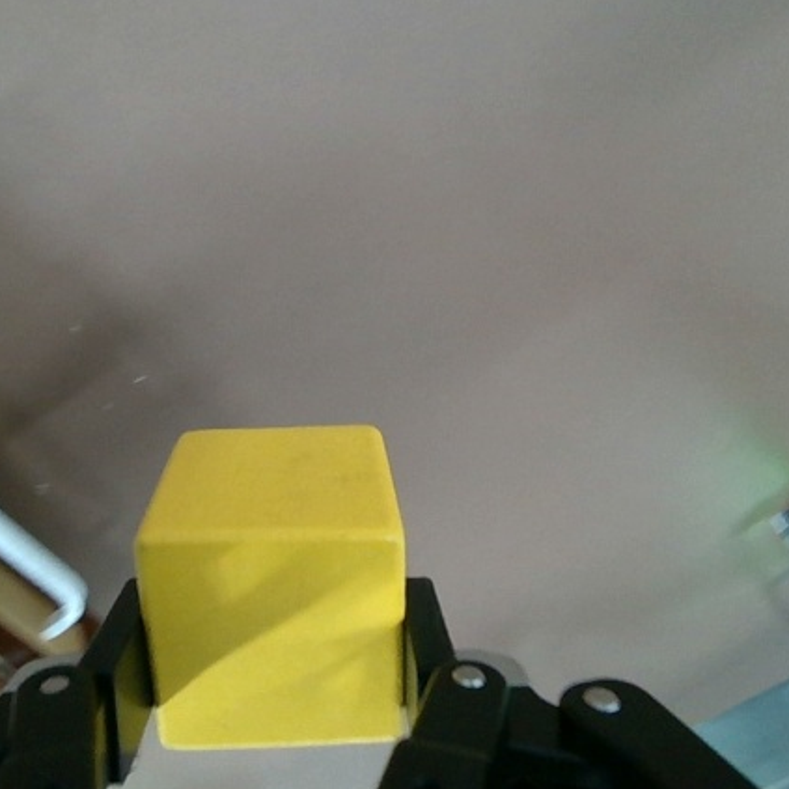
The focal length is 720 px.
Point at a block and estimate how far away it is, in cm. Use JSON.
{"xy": [271, 541], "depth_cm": 13.3}
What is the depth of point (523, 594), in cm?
62.4
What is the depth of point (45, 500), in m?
0.542
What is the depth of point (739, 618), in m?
0.657
